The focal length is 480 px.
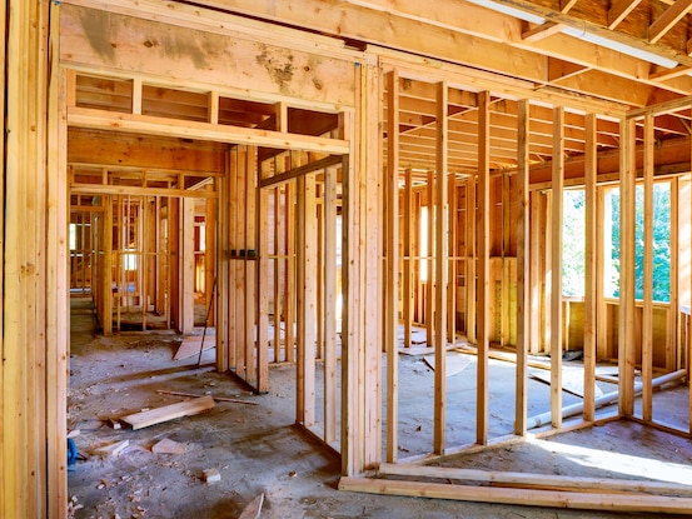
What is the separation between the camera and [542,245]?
7678 mm

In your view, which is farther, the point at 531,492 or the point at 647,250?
the point at 647,250

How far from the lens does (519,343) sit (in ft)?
12.9

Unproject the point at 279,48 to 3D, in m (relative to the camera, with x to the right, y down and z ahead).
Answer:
(-0.41, -1.32, 2.98)

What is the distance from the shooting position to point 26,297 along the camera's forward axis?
2.31m

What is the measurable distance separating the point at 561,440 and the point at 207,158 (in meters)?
5.20

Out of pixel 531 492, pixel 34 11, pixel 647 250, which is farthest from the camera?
pixel 647 250

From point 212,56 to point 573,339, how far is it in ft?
22.8

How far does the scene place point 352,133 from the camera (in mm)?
3264

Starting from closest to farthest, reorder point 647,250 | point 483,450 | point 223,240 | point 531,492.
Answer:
point 531,492 → point 483,450 → point 647,250 → point 223,240

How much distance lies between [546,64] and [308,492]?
3.76 m

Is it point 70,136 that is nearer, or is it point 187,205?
point 70,136

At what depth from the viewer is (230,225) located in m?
6.06

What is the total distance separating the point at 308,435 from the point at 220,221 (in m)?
3.15

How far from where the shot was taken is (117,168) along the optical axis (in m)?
6.32

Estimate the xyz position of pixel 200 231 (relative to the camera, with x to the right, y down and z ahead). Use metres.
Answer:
(-4.68, -0.89, 15.56)

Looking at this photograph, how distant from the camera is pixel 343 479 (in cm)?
319

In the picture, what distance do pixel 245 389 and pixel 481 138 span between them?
3746mm

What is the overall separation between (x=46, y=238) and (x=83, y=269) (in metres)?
12.8

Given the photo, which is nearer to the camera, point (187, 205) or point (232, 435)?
point (232, 435)

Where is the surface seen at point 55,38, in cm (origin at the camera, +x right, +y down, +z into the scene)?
(-144, -110, 242)

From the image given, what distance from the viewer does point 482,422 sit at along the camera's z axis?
3801mm

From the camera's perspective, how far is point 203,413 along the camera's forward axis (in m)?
4.69
